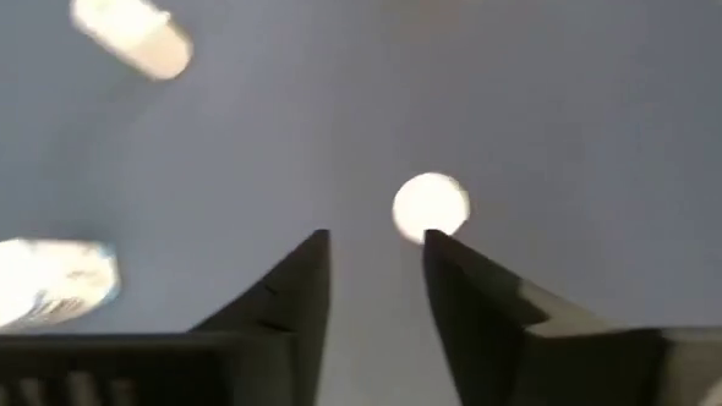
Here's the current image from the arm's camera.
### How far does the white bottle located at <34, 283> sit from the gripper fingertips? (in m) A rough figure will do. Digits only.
0.18

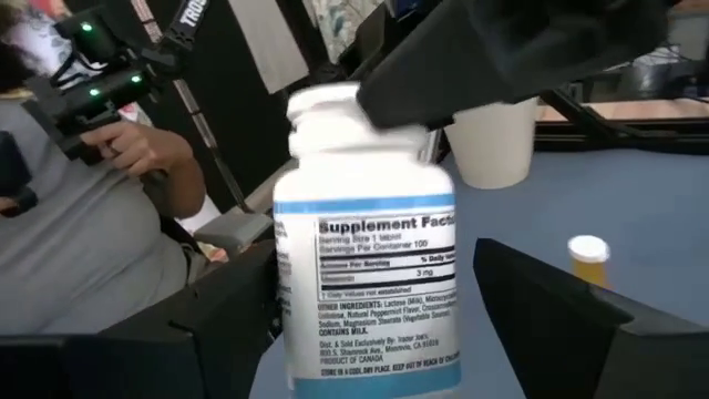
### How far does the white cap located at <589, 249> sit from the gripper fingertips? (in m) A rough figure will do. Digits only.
0.26

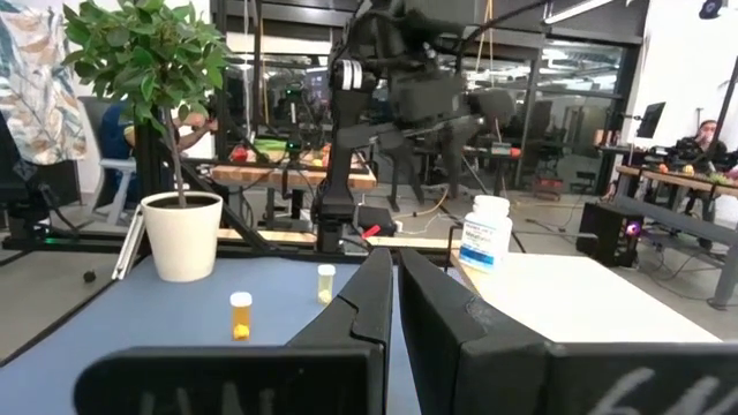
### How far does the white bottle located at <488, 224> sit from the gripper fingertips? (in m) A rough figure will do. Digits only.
0.34

